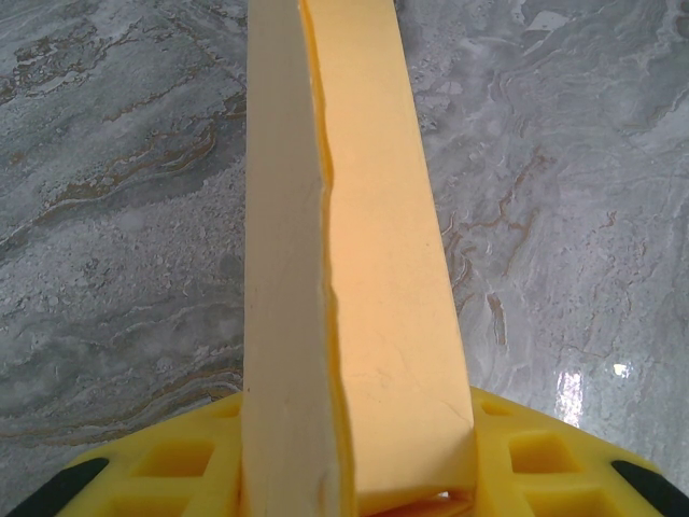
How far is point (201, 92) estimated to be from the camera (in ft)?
0.800

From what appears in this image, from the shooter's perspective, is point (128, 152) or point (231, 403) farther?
point (128, 152)

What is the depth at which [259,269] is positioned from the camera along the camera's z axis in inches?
3.13

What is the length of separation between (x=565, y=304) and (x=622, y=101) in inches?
6.19

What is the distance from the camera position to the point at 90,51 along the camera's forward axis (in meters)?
0.253

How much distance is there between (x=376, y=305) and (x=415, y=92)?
219 millimetres

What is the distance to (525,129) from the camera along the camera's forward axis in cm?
24.8

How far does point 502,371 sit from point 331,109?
142 mm

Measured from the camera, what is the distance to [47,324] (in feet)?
0.575

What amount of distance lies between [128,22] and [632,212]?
32.3 centimetres

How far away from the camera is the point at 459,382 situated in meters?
0.070

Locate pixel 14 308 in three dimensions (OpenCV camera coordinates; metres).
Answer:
(-0.142, 0.021, 0.177)

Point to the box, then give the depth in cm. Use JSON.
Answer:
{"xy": [354, 259], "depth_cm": 7.2}

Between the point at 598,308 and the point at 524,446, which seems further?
the point at 598,308

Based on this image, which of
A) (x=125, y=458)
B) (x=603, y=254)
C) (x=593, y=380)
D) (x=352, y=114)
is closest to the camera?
(x=125, y=458)

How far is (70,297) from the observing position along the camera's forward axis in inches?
7.14

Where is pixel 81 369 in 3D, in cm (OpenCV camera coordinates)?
(-10.8, 4.4, 16.8)

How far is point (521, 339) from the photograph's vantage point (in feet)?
0.613
